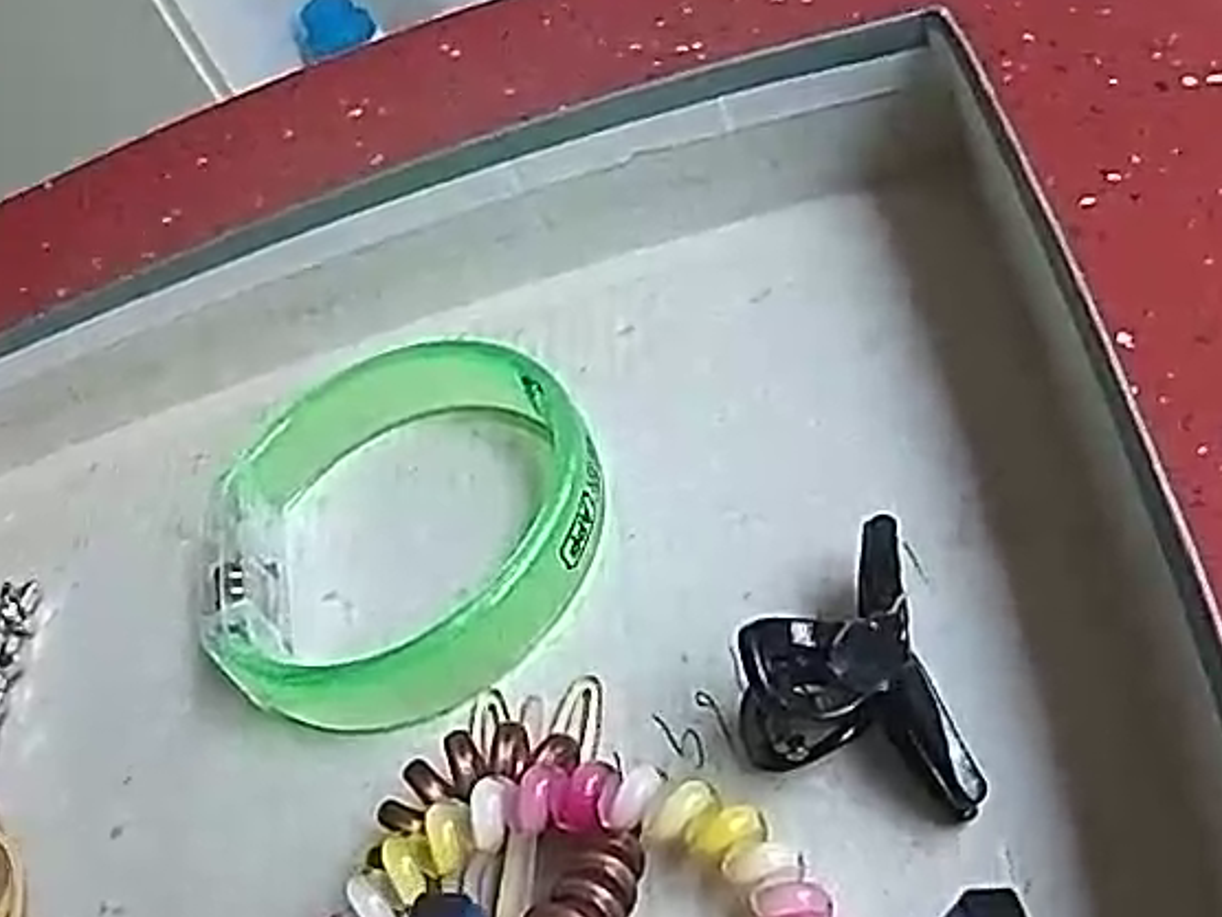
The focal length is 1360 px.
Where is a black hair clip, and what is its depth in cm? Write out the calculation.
Location: (809, 674)
Endpoints: (735, 732), (922, 668)
Size in pixels = √((922 − 735)² + (732 − 668)²) = 198 px
Actual size ≈ 2.7 cm
Depth = focal length × actual size ÷ size in pixels = 1360 × 2.7 ÷ 198 = 18.5 cm
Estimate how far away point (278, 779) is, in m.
0.21
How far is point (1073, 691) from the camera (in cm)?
18.0
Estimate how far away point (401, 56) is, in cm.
35.2
